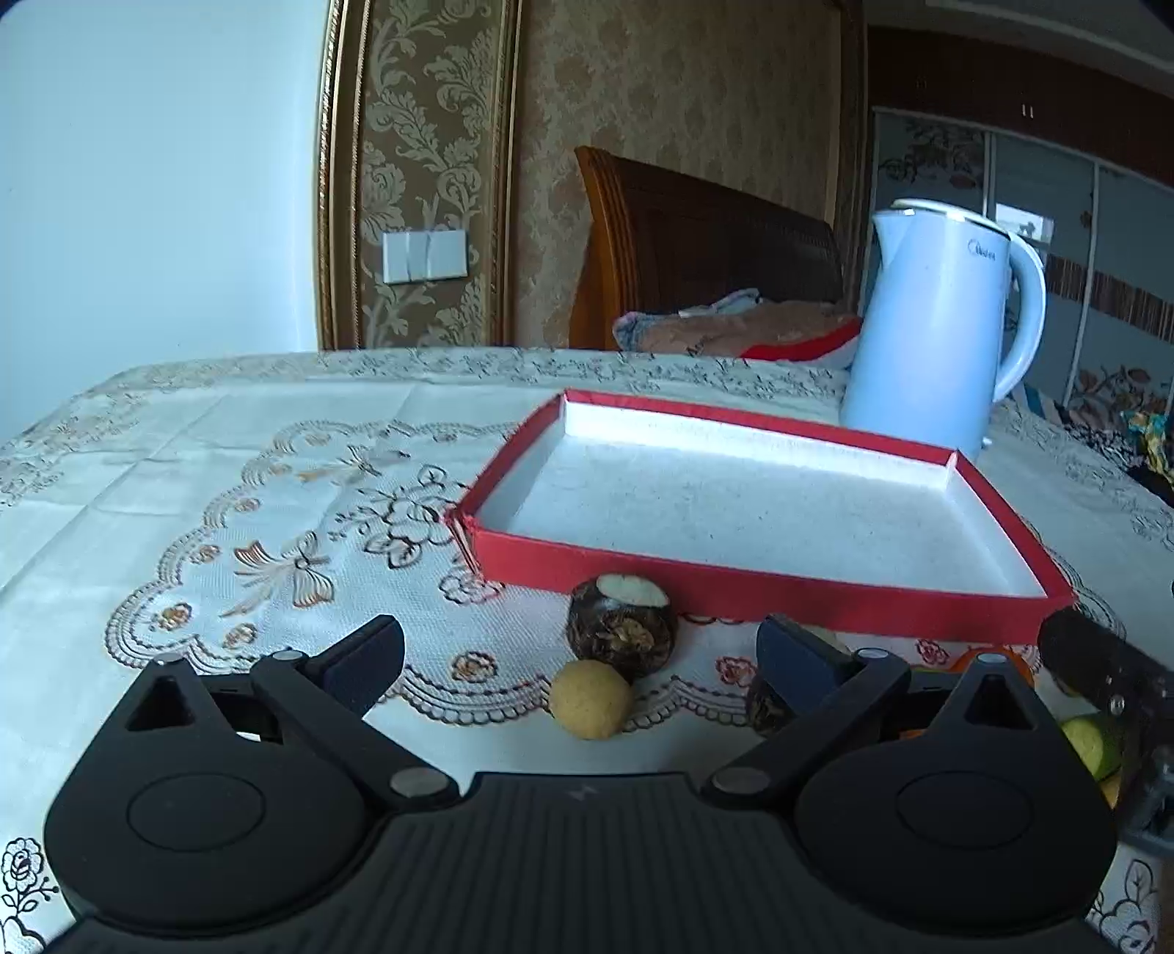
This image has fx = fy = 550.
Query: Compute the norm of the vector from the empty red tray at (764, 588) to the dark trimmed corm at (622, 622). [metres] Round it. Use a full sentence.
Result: The 3D distance between the empty red tray at (764, 588) and the dark trimmed corm at (622, 622) comes to 0.07 metres.
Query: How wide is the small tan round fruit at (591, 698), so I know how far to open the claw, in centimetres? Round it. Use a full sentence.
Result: To fit around the small tan round fruit at (591, 698), the fingers should spread 3 centimetres.
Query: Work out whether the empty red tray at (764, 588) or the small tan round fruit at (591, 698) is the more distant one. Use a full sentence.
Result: Comparing the small tan round fruit at (591, 698) and the empty red tray at (764, 588), the more distant object is the empty red tray.
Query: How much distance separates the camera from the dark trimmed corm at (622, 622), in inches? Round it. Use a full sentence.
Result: The distance between the lens and the dark trimmed corm at (622, 622) is 8 inches.
